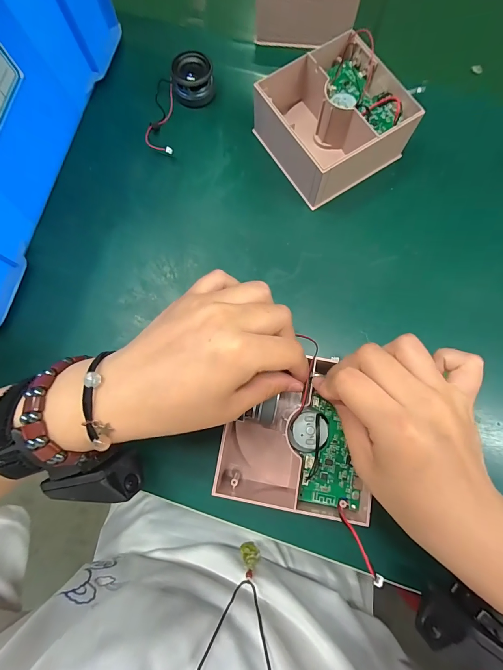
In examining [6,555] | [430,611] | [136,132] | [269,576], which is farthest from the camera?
[136,132]

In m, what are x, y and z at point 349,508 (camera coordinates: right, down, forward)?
(0.066, 0.117, 0.215)

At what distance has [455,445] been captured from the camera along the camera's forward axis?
0.16 m

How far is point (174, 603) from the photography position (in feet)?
0.72

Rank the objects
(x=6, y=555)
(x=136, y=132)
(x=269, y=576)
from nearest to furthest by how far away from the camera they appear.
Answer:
(x=6, y=555), (x=269, y=576), (x=136, y=132)

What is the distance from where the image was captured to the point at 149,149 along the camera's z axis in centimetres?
30.0

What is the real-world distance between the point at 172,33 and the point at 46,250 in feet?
0.86

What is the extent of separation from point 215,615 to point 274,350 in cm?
19.7

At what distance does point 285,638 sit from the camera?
21.7 cm

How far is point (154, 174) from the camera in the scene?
30.0cm

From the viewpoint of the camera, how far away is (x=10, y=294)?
27.2 centimetres

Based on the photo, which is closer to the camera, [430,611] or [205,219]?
[430,611]

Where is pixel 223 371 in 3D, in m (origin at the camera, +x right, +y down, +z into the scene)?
(-0.014, 0.018, 0.159)

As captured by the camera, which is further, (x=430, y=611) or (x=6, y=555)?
(x=6, y=555)

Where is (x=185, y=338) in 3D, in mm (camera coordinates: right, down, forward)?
(-34, 2, 166)

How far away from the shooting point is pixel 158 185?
0.977 ft

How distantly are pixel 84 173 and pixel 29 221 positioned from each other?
68 mm

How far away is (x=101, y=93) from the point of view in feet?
1.01

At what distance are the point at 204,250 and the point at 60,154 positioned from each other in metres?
0.16

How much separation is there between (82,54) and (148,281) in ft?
0.70

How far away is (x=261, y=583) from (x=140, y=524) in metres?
0.16

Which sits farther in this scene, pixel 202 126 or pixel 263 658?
pixel 202 126

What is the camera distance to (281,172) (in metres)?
0.30
